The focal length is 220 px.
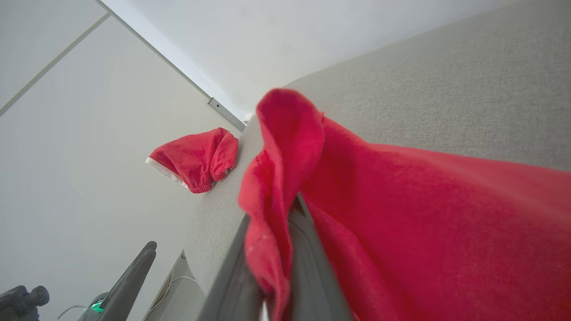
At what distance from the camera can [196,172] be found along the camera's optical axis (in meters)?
0.458

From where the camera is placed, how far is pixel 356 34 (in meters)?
0.486

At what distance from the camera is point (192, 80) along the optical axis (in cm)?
98.5

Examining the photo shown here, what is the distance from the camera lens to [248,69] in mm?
780

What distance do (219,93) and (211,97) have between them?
46 millimetres

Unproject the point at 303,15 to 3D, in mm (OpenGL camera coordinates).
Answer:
(42, 337, -514)

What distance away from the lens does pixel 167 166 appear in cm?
43.9

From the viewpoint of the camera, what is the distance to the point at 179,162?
44.8 cm

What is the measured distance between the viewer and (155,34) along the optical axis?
893mm

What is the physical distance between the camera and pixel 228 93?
1.011 metres

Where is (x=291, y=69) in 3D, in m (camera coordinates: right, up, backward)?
(0.021, 0.269, -0.667)

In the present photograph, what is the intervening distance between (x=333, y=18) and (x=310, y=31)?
0.231 ft

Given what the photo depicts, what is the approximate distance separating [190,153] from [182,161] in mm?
27

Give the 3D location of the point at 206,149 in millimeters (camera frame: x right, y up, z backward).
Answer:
(-173, 21, -487)

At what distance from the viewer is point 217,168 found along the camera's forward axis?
446 millimetres
